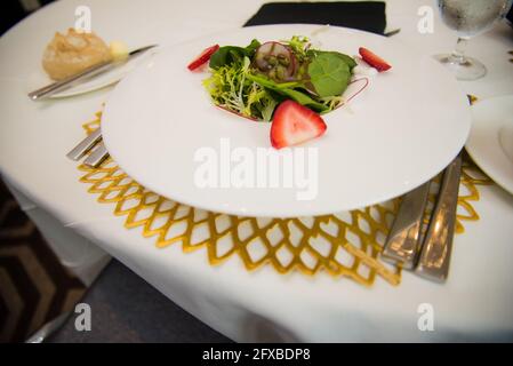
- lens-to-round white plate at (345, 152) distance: 13.1 in
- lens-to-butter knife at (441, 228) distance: 12.5 in
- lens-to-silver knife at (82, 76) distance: 20.7 in
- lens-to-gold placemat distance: 13.5 in
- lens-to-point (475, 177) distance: 14.7 in
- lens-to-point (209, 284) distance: 12.9 in
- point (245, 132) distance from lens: 14.2 in
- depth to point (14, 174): 16.2 in
